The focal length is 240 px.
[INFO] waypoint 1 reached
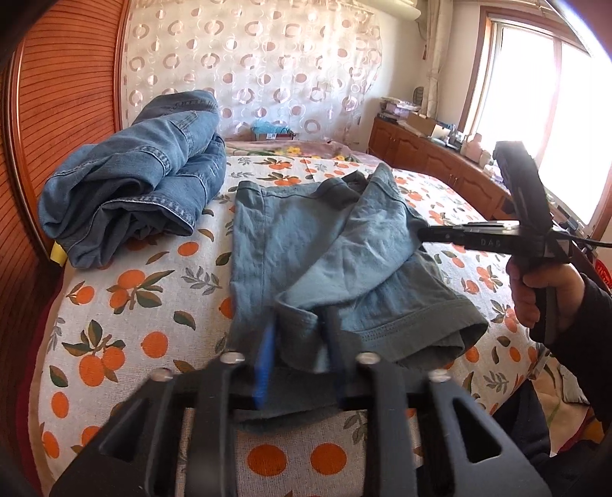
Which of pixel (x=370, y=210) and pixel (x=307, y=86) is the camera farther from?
pixel (x=307, y=86)
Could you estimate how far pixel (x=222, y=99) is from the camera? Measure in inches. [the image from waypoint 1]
roughly 59.5 inches
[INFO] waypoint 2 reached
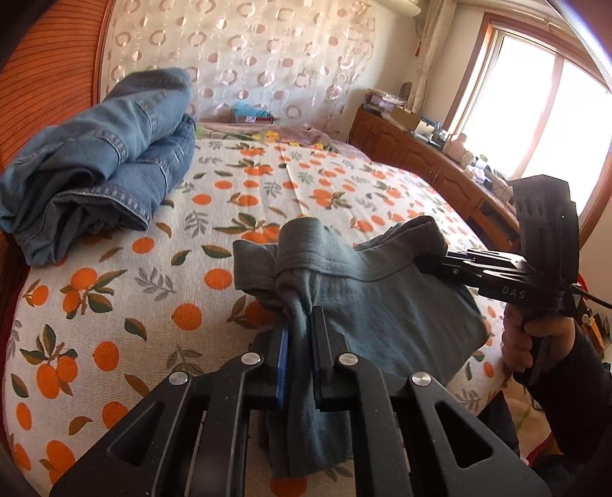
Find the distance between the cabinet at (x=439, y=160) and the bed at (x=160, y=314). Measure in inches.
roughly 65.6 inches
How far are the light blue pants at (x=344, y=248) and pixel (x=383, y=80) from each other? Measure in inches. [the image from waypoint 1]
roughly 91.7 inches
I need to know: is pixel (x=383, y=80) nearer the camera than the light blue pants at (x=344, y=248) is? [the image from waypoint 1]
no
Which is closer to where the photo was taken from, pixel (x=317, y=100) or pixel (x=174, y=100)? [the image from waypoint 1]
pixel (x=174, y=100)
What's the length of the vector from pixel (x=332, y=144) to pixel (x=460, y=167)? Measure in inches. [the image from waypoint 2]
roughly 34.8 inches
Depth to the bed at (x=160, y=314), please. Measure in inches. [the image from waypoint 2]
roughly 5.3 inches
